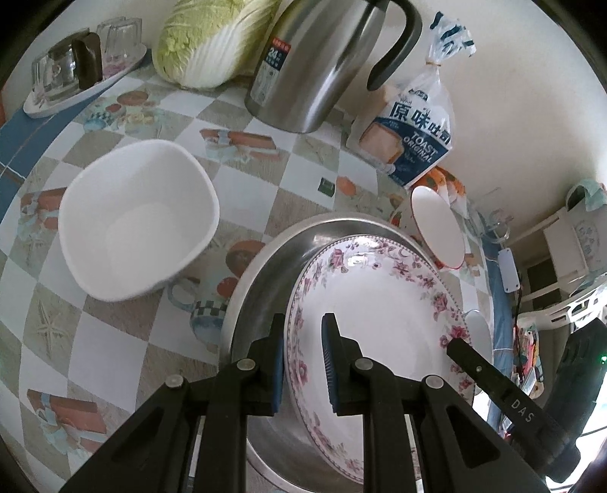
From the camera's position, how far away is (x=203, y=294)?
0.560 feet

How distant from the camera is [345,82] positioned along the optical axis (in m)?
0.234

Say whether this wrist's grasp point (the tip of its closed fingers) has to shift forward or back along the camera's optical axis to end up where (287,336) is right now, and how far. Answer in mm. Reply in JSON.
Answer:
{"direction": "back", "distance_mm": 29}

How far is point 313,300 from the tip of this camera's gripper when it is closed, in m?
0.016

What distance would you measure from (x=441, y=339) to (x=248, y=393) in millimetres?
180

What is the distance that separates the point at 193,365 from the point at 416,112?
0.362 m

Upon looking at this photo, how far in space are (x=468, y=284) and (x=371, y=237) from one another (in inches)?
12.43

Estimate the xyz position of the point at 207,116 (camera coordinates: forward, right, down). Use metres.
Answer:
(0.236, -0.120, -0.181)

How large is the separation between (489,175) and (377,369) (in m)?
0.611

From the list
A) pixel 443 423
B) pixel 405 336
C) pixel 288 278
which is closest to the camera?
pixel 443 423

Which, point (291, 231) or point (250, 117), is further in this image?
point (250, 117)

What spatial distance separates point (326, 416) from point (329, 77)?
32.8 cm

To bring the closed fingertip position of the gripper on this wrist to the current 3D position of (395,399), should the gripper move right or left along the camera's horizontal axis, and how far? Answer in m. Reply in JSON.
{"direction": "right", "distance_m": 0.028}

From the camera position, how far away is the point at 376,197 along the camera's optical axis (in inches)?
11.92

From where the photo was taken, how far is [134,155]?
125 millimetres

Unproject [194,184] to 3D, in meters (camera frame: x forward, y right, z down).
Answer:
(0.141, -0.074, -0.052)

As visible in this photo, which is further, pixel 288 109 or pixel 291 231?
pixel 288 109

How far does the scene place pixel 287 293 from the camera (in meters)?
0.141

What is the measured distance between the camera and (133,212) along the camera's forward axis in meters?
0.163

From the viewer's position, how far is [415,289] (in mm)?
184

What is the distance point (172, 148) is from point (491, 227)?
57.1 cm

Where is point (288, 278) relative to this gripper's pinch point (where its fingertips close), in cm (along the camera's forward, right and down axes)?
(1.5, -0.9, -2.4)

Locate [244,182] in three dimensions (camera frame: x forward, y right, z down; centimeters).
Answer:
(22.3, -5.9, -7.9)

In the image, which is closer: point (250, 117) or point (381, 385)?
point (381, 385)

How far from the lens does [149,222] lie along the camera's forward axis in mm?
168

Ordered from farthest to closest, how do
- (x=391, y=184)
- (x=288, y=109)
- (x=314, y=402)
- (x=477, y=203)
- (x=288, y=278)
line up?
(x=477, y=203)
(x=391, y=184)
(x=288, y=109)
(x=288, y=278)
(x=314, y=402)

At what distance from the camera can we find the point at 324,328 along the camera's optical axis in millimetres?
110
